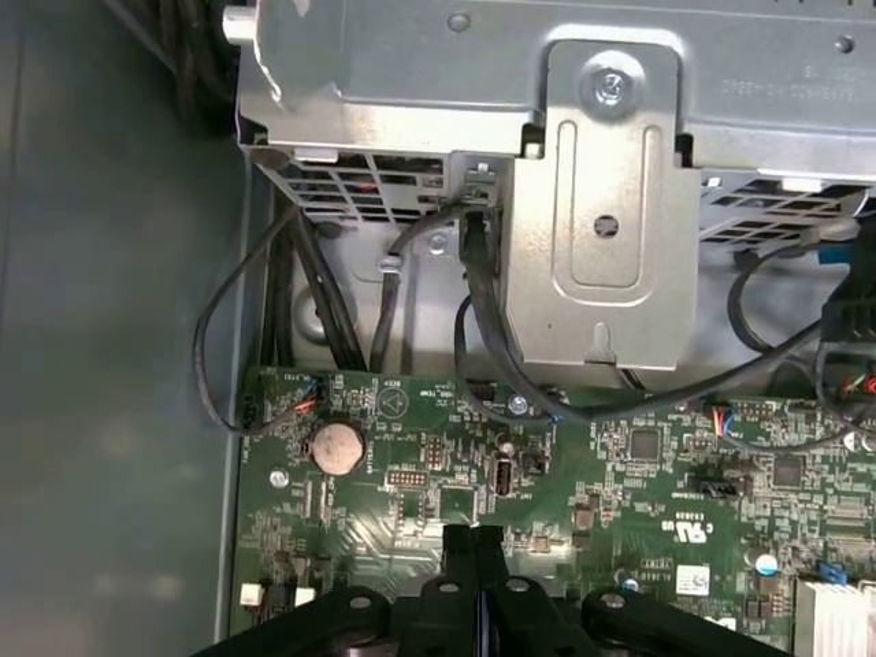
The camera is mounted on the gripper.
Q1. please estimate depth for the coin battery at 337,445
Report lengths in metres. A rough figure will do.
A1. Looks like 0.21 m.

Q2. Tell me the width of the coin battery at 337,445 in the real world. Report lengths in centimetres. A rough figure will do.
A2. Just about 2 cm.

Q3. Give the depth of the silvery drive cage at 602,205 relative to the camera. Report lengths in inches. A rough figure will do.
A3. Its depth is about 5 in.

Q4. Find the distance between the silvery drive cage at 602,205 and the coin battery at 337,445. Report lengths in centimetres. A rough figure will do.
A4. The distance is about 13 cm.

